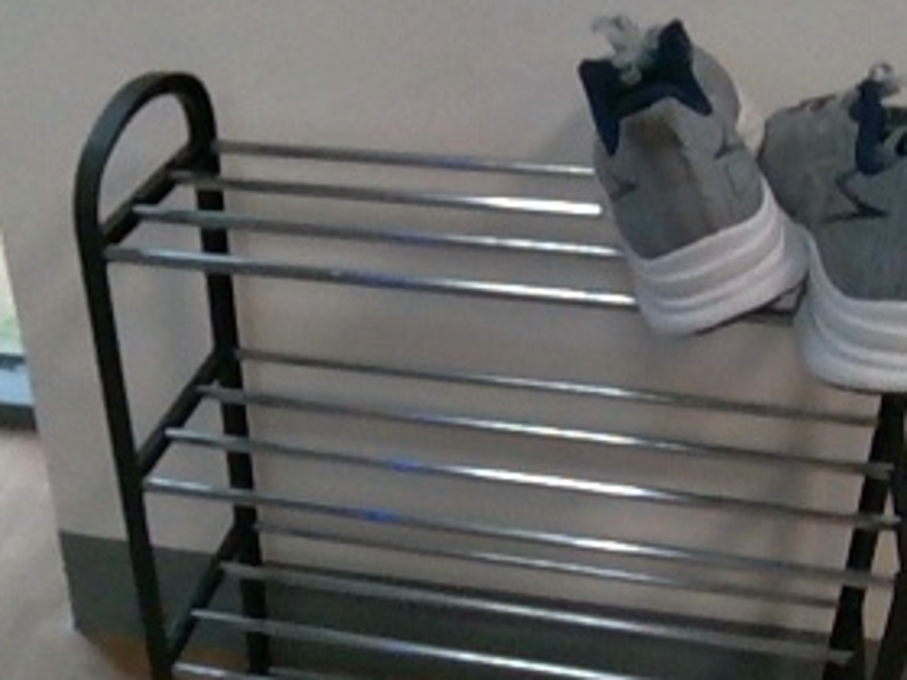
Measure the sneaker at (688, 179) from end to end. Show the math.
Real size ≈ 13.9 cm
Endpoints: (637, 26), (733, 314)
Size in the image = √((733 − 637)² + (314 − 26)²) = 304 px
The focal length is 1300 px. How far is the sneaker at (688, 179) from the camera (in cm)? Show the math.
Distance from the camera = focal length × real size ÷ size in the image = 1300 × 13.9 ÷ 304 = 59.4 cm
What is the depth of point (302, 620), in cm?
113.2
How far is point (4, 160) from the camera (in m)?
0.918
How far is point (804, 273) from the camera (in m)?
0.609
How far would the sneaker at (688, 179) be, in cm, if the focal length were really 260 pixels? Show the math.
Distance from the camera = focal length × real size ÷ size in the image = 260 × 13.9 ÷ 304 = 11.9 cm
